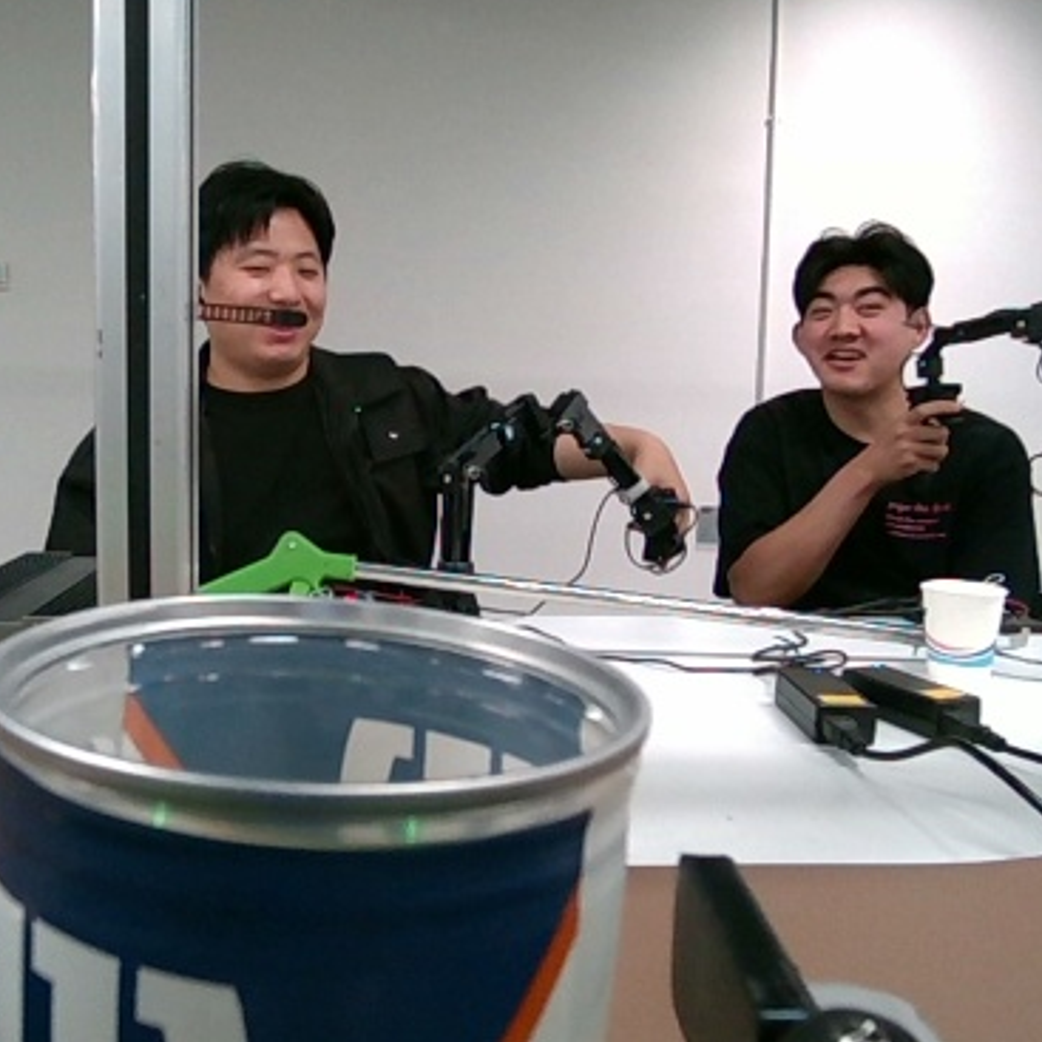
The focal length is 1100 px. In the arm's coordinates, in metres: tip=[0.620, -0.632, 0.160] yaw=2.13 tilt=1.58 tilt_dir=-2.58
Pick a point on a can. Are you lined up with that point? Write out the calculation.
Can: at (299, 958)
Spot straight below the gripper: (354, 930)
Gap right in the image ≈ -0.002 m
Gap up in the image ≈ -0.060 m
Image right, in the arm's axes = (cos(yaw), sin(yaw)) = (cos(2.13), sin(2.13)) = (-0.531, 0.848)
Image up, in the arm's axes = (-sin(yaw), cos(yaw)) = (-0.848, -0.531)
Move = gap right × image right + gap up × image up = -0.002 × (-0.531, 0.848) + (-0.060) × (-0.848, -0.531) = (0.052, 0.030) m
Goal = tip + move = (0.620, -0.632) + (0.052, 0.030) = (0.672, -0.602) m
Length of the move = √(0.052² + 0.030²) = 0.060 m
Lined up (within 0.02 m)? 0.060 ≥ 0.02, so no
